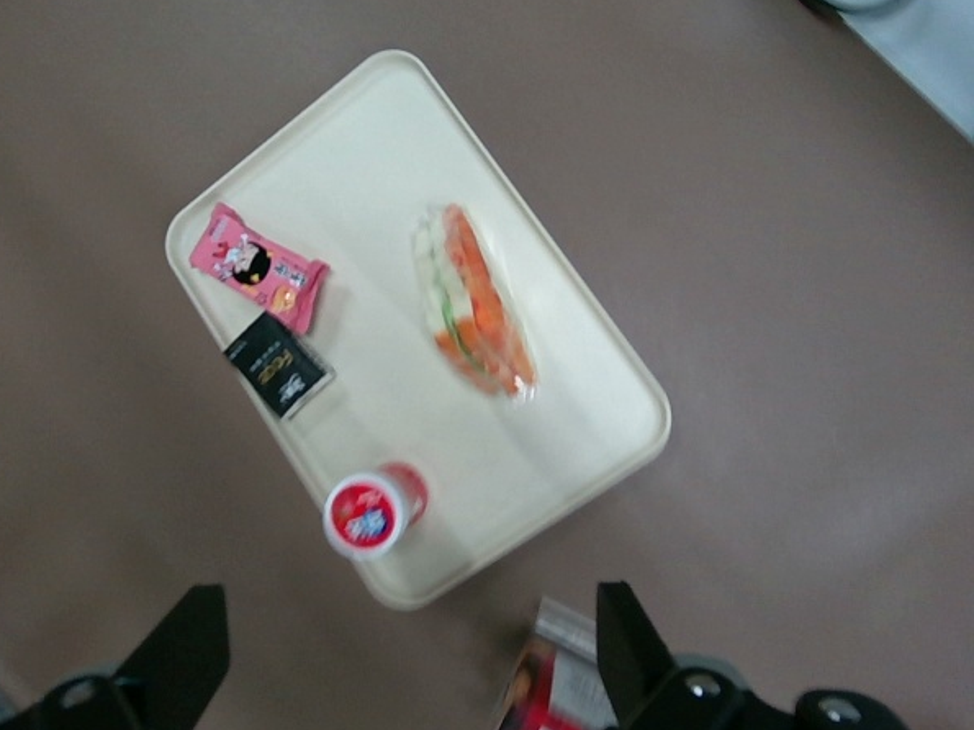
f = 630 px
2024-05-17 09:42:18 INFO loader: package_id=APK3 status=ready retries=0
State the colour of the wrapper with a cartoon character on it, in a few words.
Bright pink
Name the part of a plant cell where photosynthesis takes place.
The chloroplast
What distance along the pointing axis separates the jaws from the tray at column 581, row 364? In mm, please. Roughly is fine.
324
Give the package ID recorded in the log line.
APK3
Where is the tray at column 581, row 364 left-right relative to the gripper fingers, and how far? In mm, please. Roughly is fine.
101 to the right
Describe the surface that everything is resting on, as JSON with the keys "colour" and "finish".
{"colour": "greyish brown", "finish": "plain and smooth"}
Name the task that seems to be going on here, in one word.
Sorting
